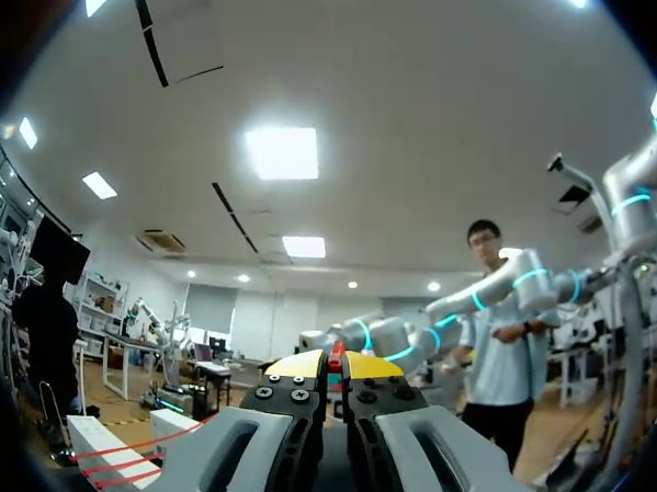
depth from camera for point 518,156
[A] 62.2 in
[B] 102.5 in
[A] 62.2 in

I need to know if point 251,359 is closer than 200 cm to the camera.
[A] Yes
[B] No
[B] No

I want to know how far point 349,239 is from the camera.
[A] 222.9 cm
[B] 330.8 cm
[B] 330.8 cm

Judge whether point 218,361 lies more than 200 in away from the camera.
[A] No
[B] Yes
[A] No

